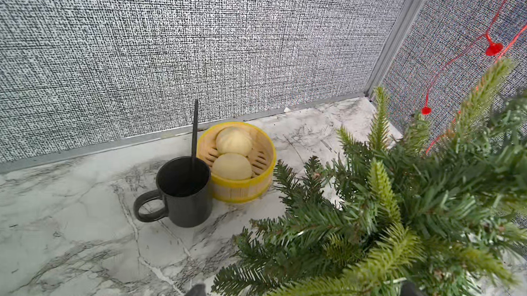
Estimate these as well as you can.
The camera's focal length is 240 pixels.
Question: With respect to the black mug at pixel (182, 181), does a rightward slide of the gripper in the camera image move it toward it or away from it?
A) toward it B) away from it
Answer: B) away from it

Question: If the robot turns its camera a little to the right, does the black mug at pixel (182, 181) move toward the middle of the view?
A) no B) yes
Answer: A) no

